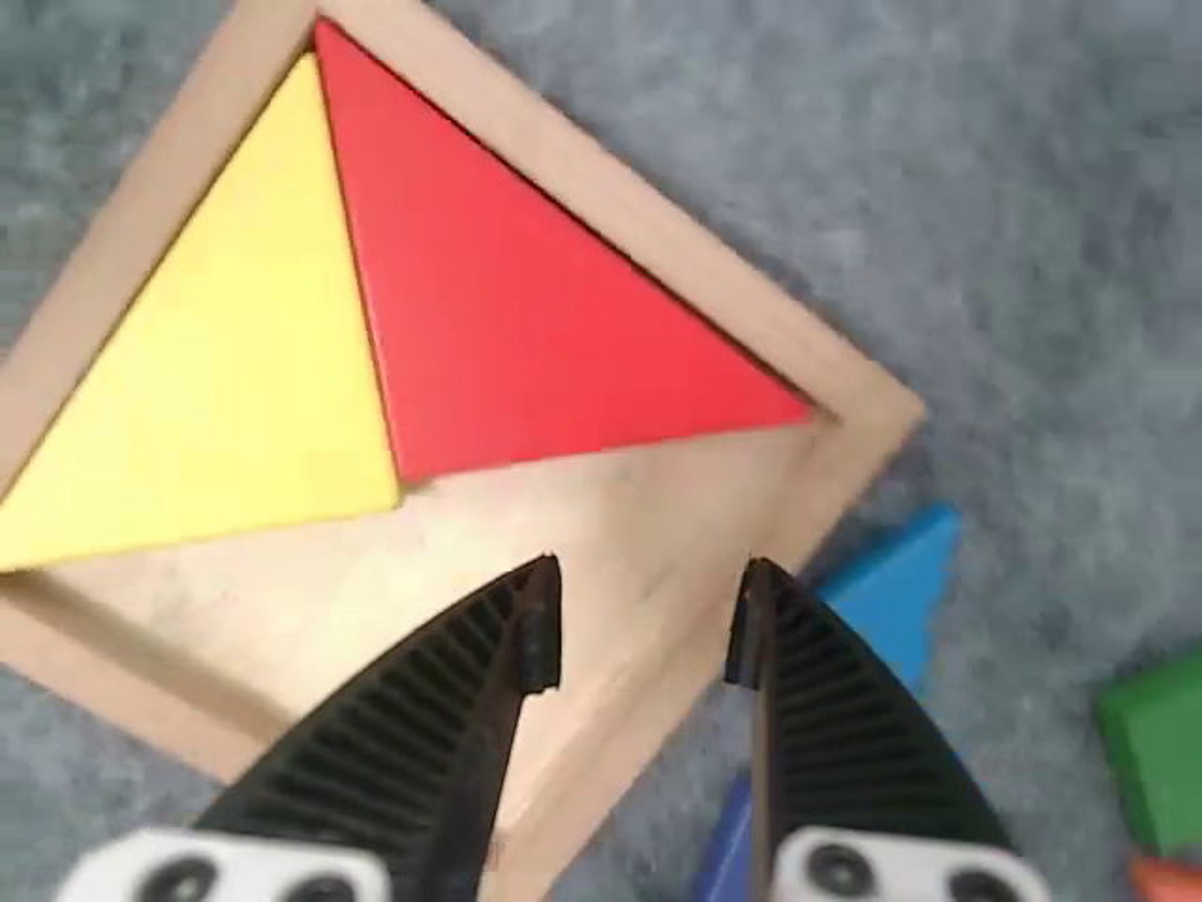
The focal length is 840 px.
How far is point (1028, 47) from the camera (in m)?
0.145
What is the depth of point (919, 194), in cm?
14.9
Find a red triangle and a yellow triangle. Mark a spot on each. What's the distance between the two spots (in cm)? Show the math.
Red triangle: at (528, 346), depth: about 13.6 cm
Yellow triangle: at (222, 414), depth: about 13.5 cm
Difference across the image: about 4.9 cm
Depth difference = 13.6 - 13.5 = 0.1 cm
Distance = sqrt(difference across the image^2 + depth difference^2) = sqrt(4.9^2 + 0.1^2) = 4.9 cm
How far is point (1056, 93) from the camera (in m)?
0.147
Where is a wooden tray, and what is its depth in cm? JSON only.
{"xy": [201, 647], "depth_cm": 14.7}
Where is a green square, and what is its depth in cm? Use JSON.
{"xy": [1150, 715], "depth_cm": 16.3}
